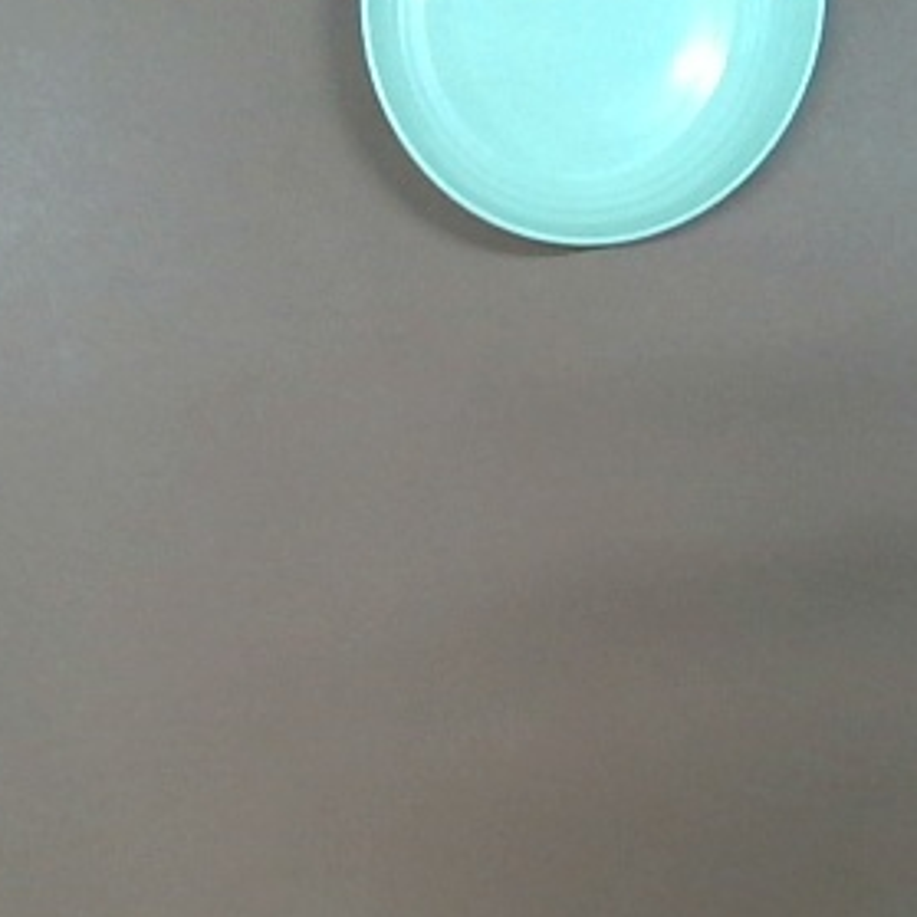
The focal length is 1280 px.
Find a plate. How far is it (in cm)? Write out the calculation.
Location: (596, 4)
Edge pixels: (359, 21), (823, 21)
Span in the image = 823 − 359 = 464 px
Actual span ≈ 20.0 cm
Depth = focal length × actual span / span in the image = 1280 × 20.0 / 464 = 55.2 cm
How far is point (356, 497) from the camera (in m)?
0.610
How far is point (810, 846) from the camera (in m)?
0.663
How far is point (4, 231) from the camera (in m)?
0.576
